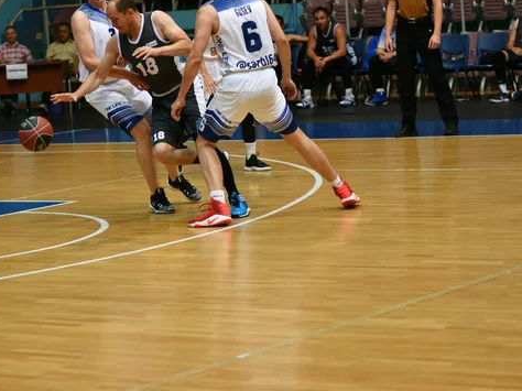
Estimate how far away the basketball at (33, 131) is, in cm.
871.9
